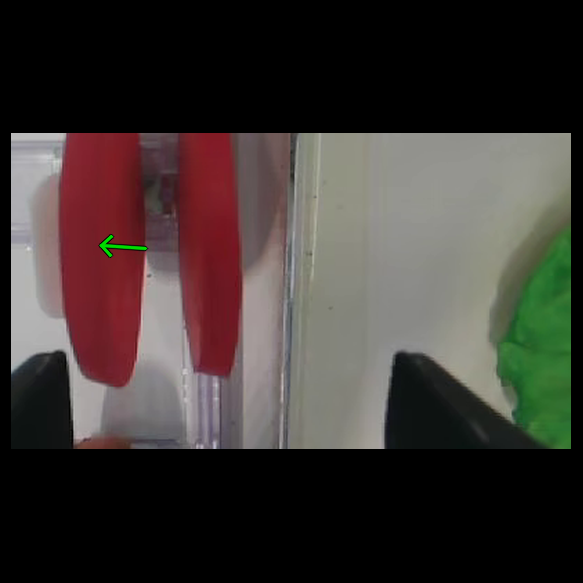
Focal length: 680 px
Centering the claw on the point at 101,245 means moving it 3 centimeters to the left and 1 centimeter up.
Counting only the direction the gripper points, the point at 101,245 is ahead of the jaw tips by 3 centimeters.
